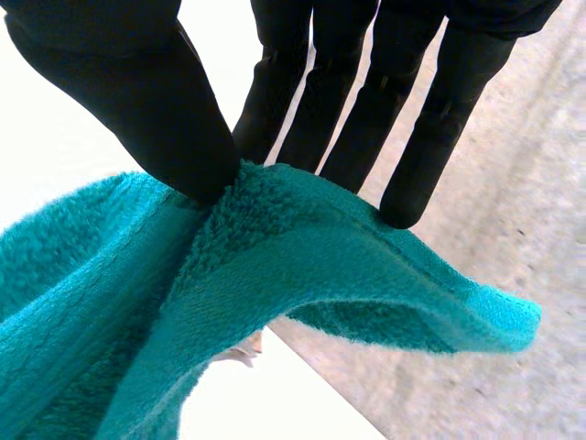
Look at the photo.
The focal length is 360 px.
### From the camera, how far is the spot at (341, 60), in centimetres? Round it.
Roughly 14 cm.

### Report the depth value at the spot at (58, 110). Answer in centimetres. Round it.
Depth: 63 cm.

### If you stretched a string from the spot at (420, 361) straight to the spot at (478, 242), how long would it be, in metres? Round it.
About 0.23 m apart.

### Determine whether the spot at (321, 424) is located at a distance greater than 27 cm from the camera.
Yes.

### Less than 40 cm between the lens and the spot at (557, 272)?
No.

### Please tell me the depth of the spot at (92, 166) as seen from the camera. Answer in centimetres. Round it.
Maybe 71 cm.

